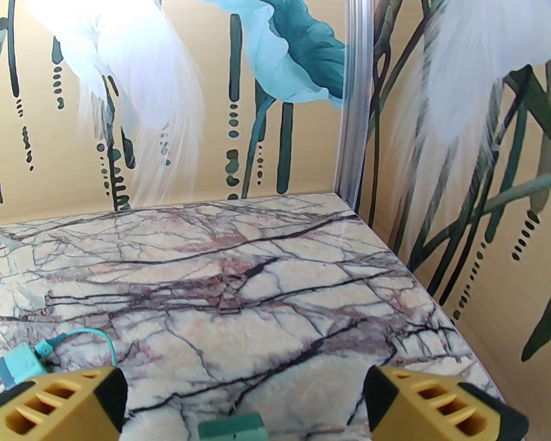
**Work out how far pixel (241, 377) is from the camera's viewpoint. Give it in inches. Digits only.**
7.9

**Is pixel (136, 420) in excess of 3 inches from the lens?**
Yes.

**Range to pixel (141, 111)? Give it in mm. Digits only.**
398

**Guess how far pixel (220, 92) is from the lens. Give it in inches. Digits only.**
16.2

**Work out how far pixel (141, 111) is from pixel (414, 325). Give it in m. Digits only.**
0.457

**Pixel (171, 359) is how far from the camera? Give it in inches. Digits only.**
8.3

